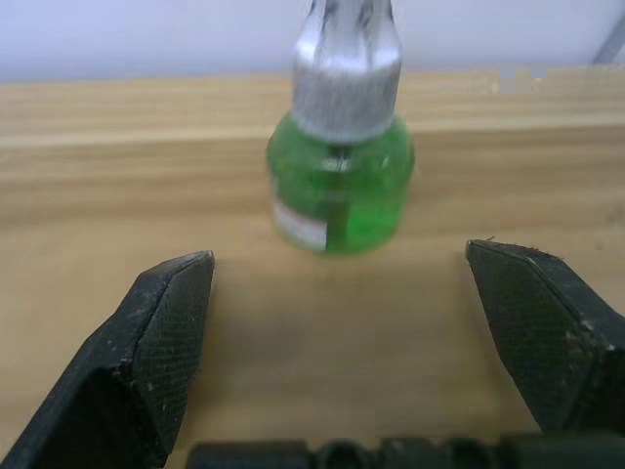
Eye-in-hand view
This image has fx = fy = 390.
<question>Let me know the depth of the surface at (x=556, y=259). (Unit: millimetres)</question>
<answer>Maybe 77 millimetres.</answer>
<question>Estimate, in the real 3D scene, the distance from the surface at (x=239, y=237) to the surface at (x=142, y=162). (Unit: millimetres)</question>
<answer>About 60 millimetres.</answer>
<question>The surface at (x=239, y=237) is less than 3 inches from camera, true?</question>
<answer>no</answer>
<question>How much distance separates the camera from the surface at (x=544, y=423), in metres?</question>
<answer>About 0.070 metres.</answer>
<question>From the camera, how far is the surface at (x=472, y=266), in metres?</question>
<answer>Roughly 0.100 metres from the viewpoint.</answer>
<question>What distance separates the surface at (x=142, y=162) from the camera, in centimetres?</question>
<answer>Estimated at 15.6 centimetres.</answer>
